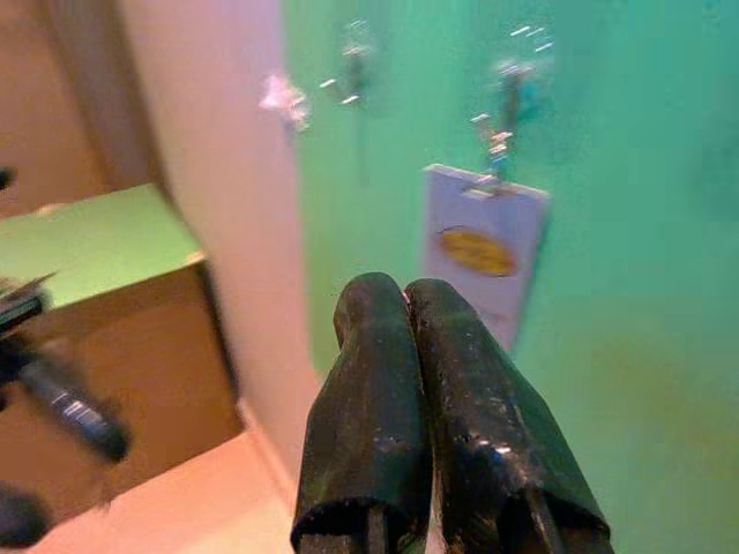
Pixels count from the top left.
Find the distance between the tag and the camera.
7.6 inches
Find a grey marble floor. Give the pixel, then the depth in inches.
I can't spot any grey marble floor.
